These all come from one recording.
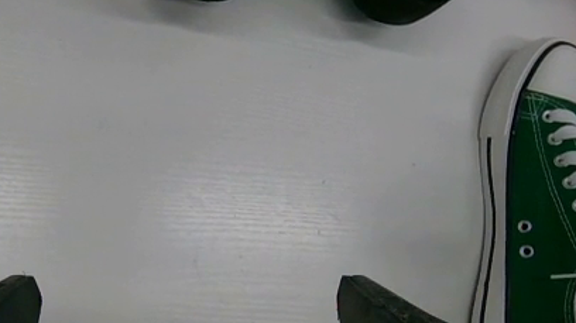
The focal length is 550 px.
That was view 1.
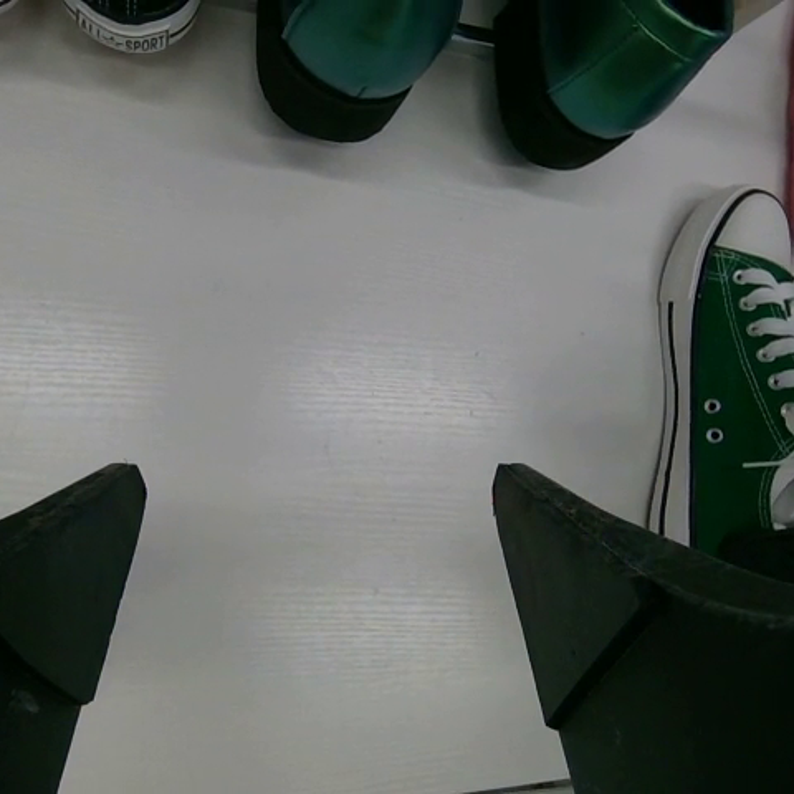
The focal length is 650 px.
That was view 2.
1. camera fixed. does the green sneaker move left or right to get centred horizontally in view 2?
Left.
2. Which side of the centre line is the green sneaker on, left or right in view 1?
Right.
